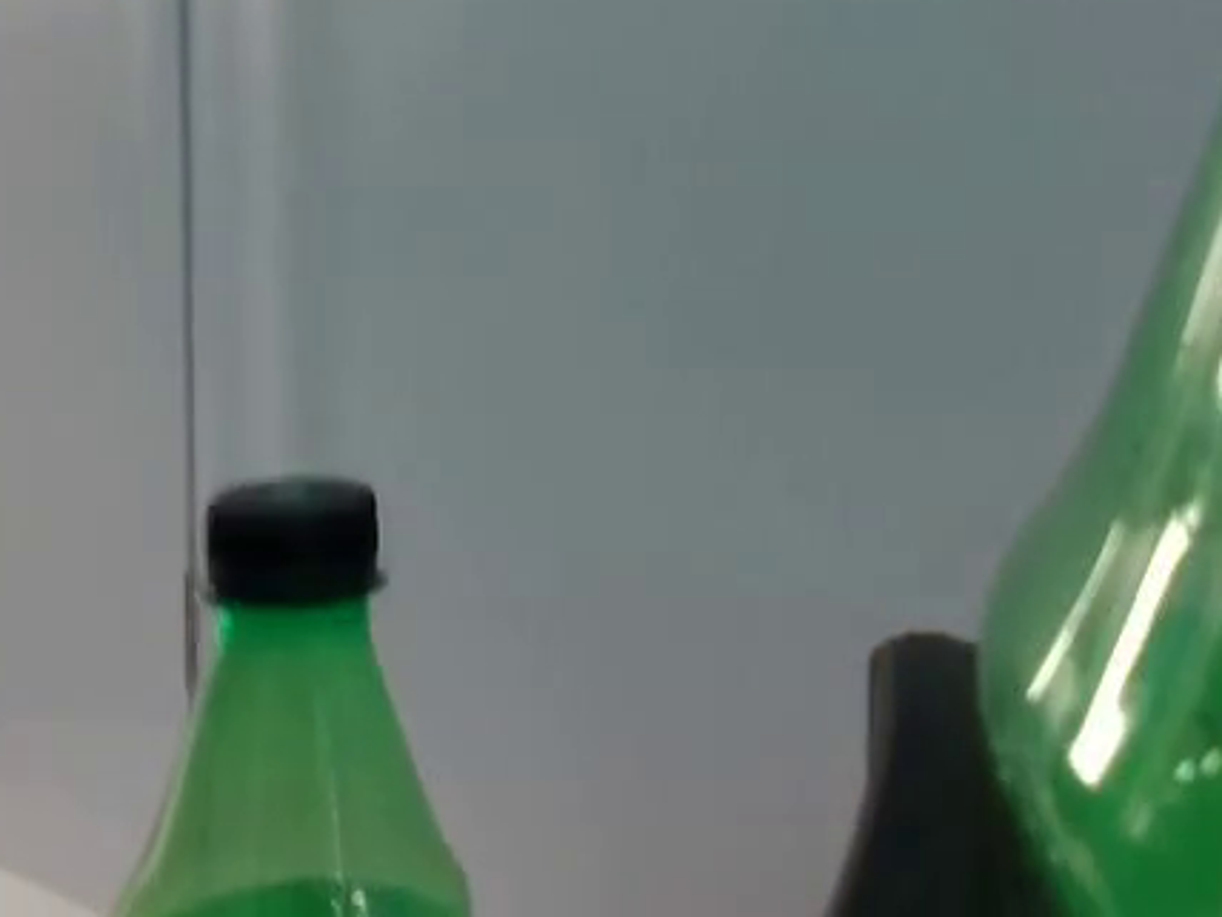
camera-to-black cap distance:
29.4 centimeters
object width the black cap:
2.8 centimeters
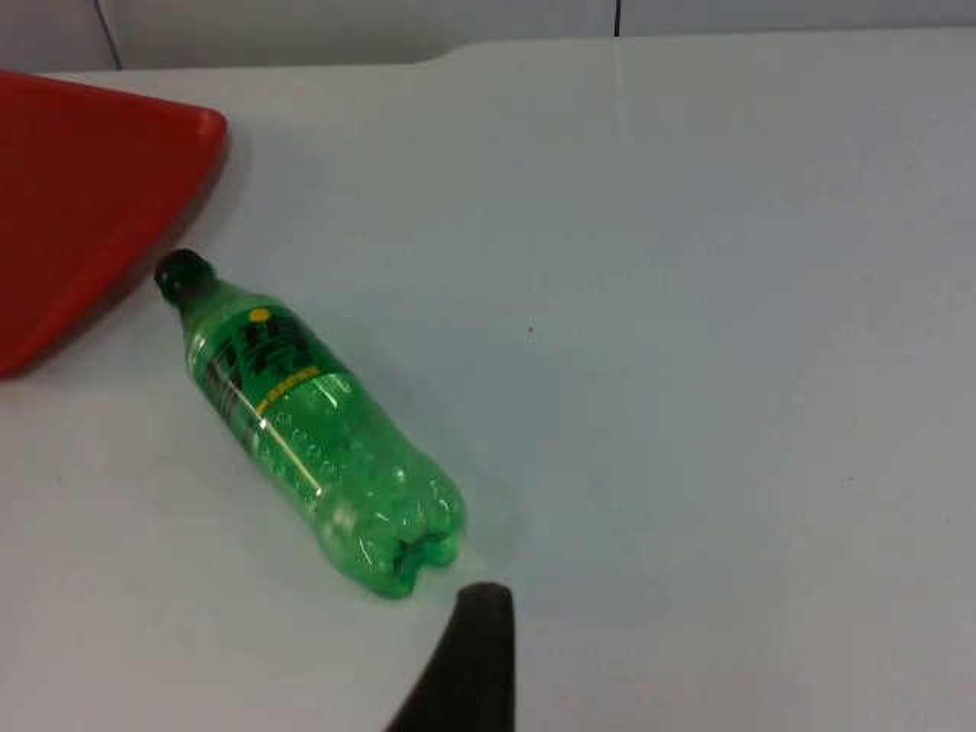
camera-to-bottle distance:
42.7 centimeters
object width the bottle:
6.2 centimeters
